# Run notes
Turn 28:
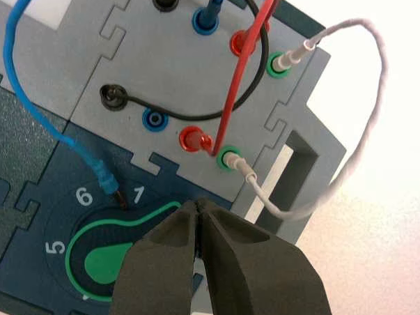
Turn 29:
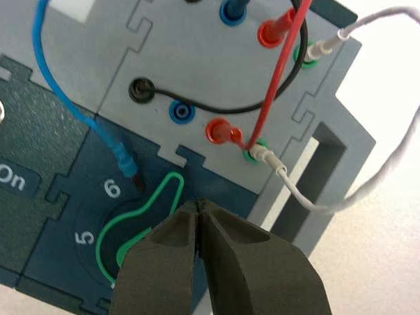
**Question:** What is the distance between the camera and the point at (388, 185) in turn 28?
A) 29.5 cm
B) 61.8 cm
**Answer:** A)

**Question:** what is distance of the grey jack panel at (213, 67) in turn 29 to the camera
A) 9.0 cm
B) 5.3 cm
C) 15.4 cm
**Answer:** C)

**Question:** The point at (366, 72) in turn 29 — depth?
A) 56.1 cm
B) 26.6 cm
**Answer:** B)

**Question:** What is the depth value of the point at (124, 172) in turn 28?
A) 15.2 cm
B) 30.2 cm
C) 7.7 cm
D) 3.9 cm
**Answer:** A)

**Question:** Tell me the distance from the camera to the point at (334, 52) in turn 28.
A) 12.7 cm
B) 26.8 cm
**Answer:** B)

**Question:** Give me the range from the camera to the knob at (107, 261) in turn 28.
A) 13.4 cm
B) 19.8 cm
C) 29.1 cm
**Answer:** A)

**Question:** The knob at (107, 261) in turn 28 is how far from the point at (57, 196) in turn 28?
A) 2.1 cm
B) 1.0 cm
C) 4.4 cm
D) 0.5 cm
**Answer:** C)

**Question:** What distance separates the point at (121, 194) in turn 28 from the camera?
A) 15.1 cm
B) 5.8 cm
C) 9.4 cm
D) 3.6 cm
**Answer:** A)

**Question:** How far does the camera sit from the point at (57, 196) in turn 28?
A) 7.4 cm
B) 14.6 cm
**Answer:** B)

